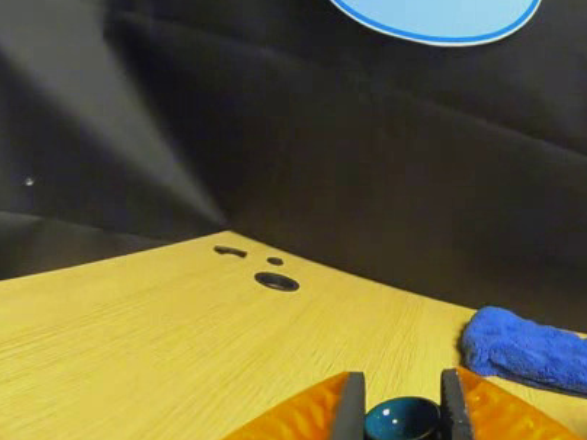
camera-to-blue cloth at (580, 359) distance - 39.5 centimetres.
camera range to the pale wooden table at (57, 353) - 28.7 centimetres.
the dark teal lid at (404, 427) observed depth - 12.0 centimetres.
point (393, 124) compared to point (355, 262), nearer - Point (393, 124).
